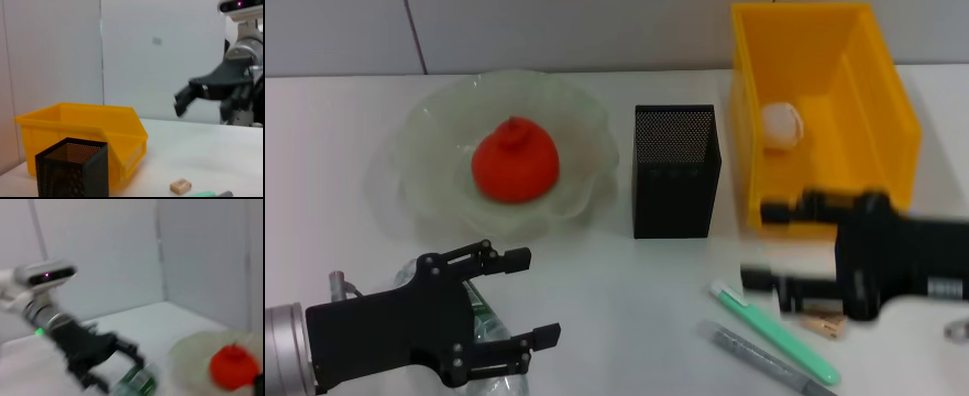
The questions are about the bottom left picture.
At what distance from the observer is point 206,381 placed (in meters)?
0.472

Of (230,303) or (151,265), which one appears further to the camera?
(151,265)

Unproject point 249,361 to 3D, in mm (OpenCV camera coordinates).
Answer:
(201, 111, 440)

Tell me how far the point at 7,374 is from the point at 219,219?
635mm

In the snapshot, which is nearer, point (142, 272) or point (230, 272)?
point (230, 272)

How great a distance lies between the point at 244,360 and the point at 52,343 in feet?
1.733

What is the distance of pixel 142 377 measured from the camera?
1.374 feet

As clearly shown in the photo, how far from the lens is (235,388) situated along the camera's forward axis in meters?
0.429

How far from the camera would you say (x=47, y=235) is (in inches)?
30.36

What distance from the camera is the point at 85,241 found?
816 mm

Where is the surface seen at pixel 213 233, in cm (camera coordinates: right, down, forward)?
(20.4, -16.7, 64.8)

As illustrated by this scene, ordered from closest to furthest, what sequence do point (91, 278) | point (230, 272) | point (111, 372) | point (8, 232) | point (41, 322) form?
point (41, 322)
point (111, 372)
point (230, 272)
point (8, 232)
point (91, 278)

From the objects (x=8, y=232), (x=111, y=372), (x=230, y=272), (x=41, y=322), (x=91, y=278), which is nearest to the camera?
(x=41, y=322)

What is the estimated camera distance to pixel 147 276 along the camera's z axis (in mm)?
933

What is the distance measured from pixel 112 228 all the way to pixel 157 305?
0.329 m

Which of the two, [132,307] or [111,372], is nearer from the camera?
[111,372]

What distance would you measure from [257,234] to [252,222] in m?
0.027

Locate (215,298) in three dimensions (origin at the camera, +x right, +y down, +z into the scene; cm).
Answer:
(23.2, 0.0, 71.1)

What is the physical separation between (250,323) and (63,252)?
58.3cm

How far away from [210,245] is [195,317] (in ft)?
0.779

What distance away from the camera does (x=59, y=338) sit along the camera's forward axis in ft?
1.344

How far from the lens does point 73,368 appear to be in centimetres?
39.0

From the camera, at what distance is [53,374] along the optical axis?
0.577 meters
